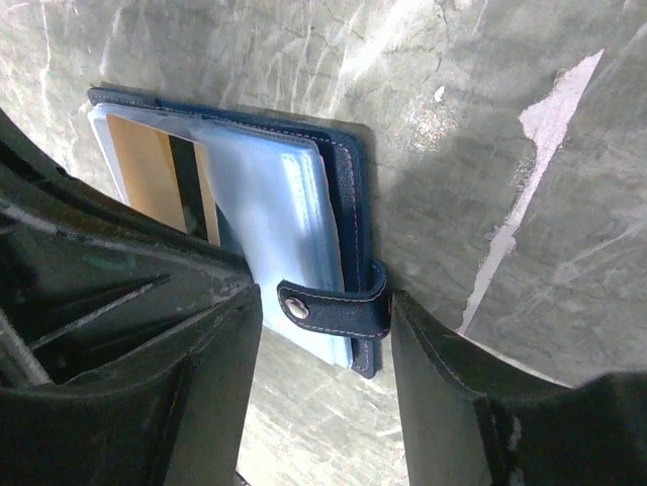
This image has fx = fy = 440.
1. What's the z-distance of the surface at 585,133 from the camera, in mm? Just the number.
88
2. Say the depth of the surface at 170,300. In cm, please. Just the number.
16.4
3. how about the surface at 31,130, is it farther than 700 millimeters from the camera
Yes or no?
No.
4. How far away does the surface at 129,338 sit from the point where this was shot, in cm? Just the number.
16.3
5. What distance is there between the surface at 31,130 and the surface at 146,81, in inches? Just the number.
6.9
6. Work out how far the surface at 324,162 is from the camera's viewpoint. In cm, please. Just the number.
13.1
